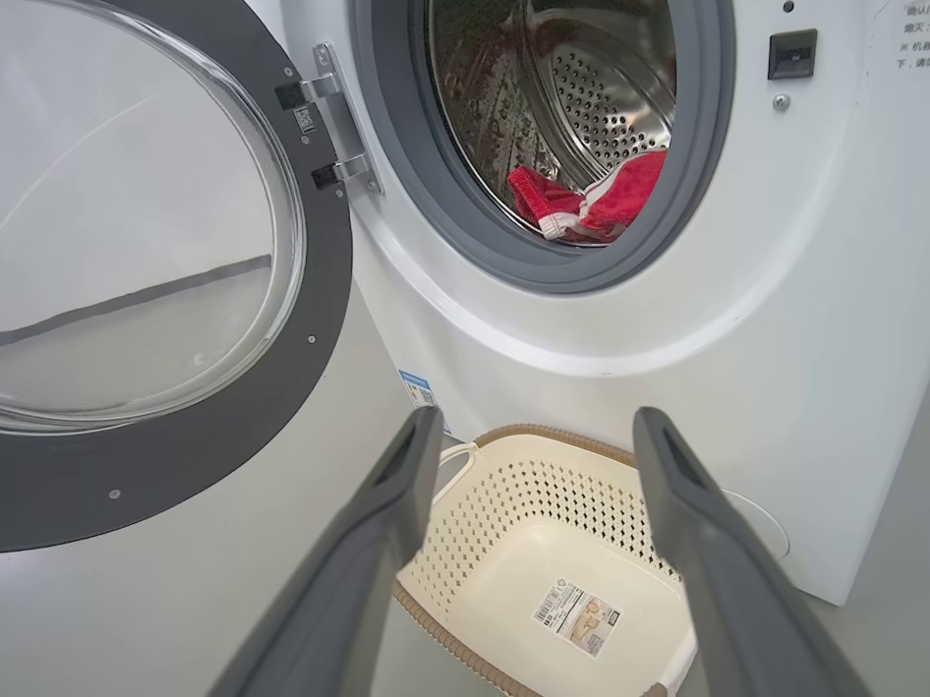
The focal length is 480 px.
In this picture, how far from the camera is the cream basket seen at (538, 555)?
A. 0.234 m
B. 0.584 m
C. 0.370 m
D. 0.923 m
B
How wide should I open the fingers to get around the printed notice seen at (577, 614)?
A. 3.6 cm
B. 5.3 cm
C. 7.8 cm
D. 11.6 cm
B
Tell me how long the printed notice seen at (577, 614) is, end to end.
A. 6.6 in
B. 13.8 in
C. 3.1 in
C
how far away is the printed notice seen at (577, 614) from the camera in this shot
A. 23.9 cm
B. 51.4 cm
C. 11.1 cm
B
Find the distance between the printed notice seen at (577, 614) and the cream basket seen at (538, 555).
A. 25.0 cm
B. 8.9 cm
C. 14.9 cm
B
